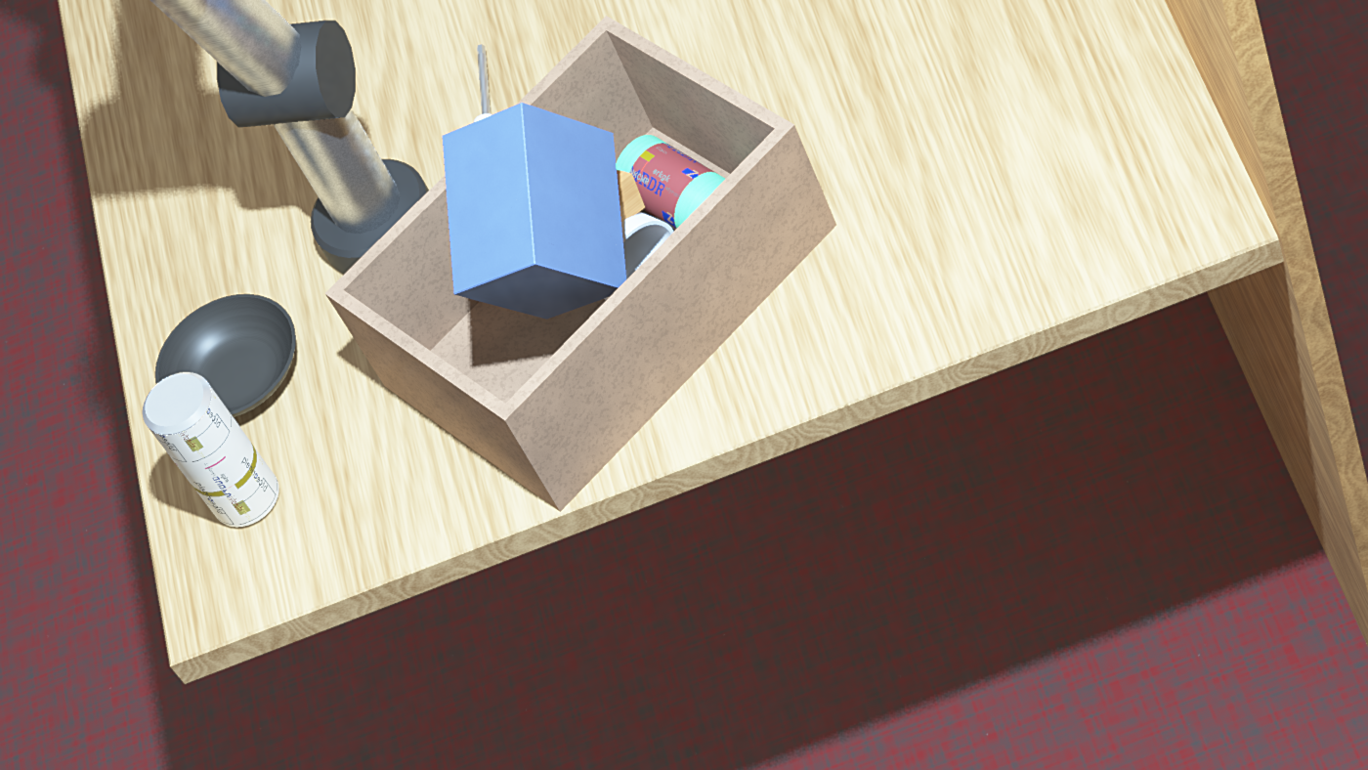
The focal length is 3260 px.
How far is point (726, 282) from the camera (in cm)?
234.9
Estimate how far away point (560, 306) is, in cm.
233.8
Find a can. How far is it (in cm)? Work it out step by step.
Location: (210, 449)
Endpoints: (182, 471), (240, 428)
Size in the image = sqrt((240 - 182)^2 + (471 - 428)^2) = 72 px
True size: about 5.2 cm
Depth = focal length * true size / size in the image = 3260 * 5.2 / 72 = 235.4 cm
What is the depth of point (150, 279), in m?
2.58
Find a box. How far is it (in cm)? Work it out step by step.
Location: (534, 212)
Endpoints: (526, 103), (542, 318)
Size in the image = sqrt((542 - 526)^2 + (318 - 103)^2) = 216 px
True size: about 16.0 cm
Depth = focal length * true size / size in the image = 3260 * 16.0 / 216 = 241.5 cm
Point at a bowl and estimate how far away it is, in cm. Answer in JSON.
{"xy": [233, 349], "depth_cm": 251.2}
